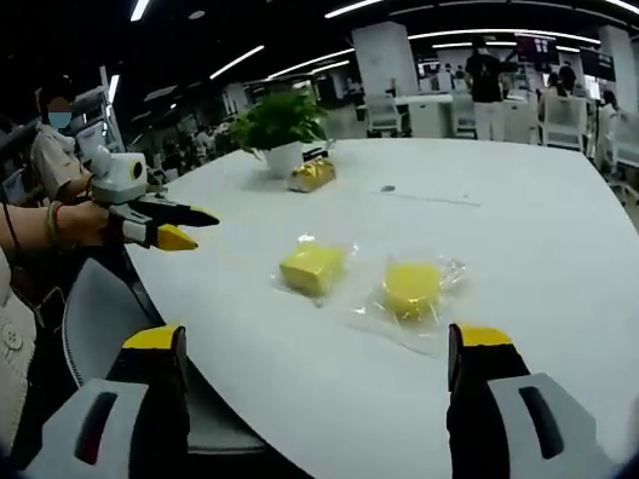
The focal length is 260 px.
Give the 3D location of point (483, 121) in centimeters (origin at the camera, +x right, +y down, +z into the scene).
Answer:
(180.6, -124.4, 215.1)

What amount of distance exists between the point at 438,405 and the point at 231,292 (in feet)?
1.248

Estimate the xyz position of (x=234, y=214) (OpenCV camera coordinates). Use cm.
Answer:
(-26.7, -7.5, 76.6)

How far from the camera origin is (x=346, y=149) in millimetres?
1152

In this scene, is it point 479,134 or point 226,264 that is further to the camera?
point 479,134

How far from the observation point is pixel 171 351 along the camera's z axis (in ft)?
0.271

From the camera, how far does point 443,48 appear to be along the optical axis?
4.208m

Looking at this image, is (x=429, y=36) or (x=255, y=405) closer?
(x=255, y=405)

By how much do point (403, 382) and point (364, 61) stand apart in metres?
6.208

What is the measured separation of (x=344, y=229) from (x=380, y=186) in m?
0.228

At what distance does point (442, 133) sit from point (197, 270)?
10.573 ft

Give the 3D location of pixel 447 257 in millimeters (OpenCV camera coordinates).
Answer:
(212, 33, 389)

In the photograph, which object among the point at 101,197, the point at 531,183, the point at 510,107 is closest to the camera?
the point at 101,197

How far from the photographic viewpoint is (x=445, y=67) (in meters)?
4.434

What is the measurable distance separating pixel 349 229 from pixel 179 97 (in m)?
6.380

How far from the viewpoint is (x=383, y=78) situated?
4.783 metres

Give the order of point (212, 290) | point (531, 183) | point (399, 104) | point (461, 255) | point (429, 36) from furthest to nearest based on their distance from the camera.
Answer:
point (429, 36) > point (399, 104) > point (531, 183) > point (212, 290) > point (461, 255)

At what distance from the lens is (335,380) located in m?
0.264

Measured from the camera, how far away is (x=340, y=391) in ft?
0.820

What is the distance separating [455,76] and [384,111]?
2842 millimetres

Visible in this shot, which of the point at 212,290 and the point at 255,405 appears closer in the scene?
the point at 255,405

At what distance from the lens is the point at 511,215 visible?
1.389 ft

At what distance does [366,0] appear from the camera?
2760 millimetres
